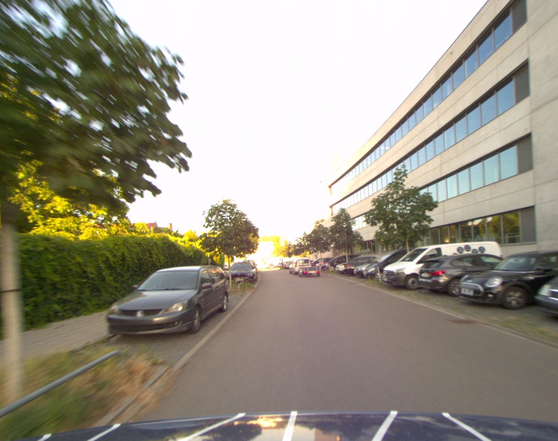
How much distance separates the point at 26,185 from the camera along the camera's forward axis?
3.15 m

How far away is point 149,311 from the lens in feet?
18.8

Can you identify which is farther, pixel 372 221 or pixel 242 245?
pixel 372 221

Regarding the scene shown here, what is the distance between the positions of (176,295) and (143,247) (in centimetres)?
695

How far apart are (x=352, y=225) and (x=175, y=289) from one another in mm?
24095

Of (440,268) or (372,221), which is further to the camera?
(372,221)

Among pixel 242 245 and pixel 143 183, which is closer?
pixel 143 183

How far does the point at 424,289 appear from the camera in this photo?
10301 millimetres

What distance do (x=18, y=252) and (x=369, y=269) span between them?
1573 centimetres

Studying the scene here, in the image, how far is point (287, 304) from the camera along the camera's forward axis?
418 inches

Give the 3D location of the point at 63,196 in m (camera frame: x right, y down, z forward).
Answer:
(-1.83, -0.18, 2.69)

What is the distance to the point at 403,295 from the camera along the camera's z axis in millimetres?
11408

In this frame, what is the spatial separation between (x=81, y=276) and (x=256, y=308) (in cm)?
543

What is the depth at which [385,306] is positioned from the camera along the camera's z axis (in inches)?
375

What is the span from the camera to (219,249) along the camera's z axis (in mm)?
15302

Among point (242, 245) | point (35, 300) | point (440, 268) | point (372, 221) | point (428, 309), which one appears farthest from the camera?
point (372, 221)

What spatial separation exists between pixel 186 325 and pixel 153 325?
62cm

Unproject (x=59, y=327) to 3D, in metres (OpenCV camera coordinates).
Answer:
(-5.88, 2.91, 7.96)

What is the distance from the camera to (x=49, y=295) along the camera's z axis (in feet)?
26.5

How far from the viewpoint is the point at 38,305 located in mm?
7549

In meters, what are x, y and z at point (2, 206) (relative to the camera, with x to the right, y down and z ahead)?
(-2.74, -0.12, 3.17)

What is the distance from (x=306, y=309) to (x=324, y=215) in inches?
1769

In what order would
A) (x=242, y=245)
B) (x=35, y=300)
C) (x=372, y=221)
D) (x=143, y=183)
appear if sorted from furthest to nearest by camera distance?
1. (x=372, y=221)
2. (x=242, y=245)
3. (x=35, y=300)
4. (x=143, y=183)
